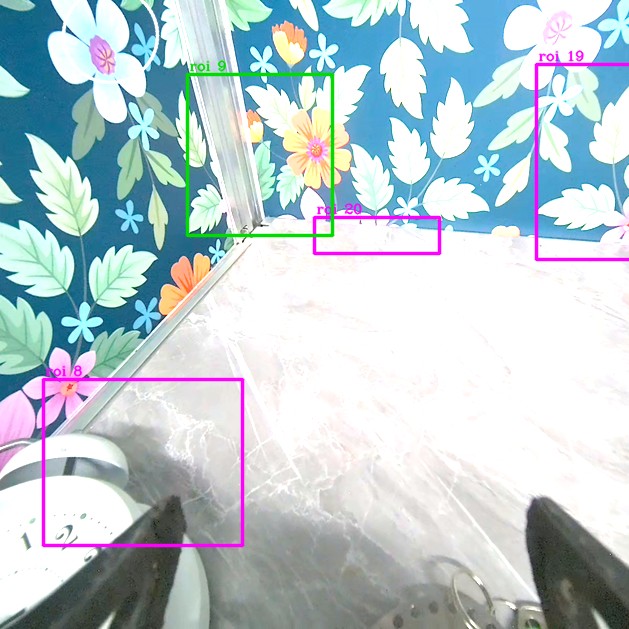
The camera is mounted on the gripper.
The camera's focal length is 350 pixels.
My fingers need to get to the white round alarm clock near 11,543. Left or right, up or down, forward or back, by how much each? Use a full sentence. Measured from the fingertips in the gripper frame, the white round alarm clock near 11,543 lies 5.1 inches to the left, 1.7 inches down and 0.9 inches forward.
